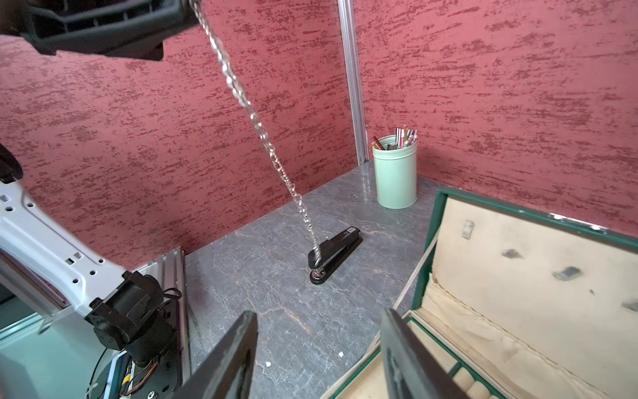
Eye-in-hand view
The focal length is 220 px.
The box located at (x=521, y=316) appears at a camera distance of 0.231 m.
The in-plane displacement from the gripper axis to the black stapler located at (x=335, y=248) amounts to 0.040 m right and 0.216 m down.
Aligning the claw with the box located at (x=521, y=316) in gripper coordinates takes 0.214 m right and 0.121 m down.
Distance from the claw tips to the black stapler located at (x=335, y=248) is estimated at 0.381 m.
